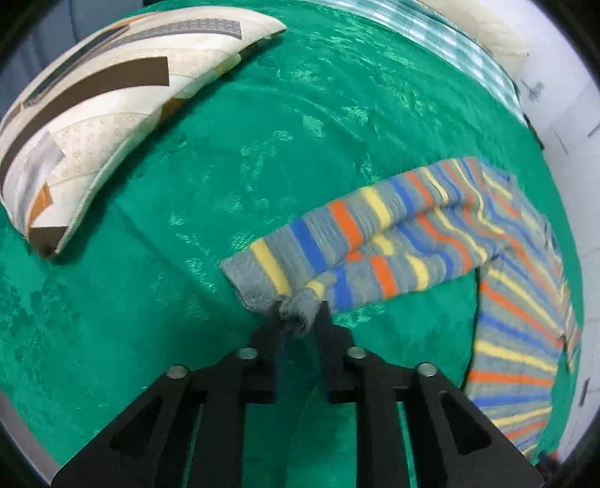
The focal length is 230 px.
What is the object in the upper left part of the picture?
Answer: It is a pillow with a patterned cover in white, brown and beige.
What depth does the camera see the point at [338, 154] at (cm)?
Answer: 17 centimetres
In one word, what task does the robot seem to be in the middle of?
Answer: Folding
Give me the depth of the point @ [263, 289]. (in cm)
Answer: 12 centimetres
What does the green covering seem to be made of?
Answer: Soft, velvety fabric
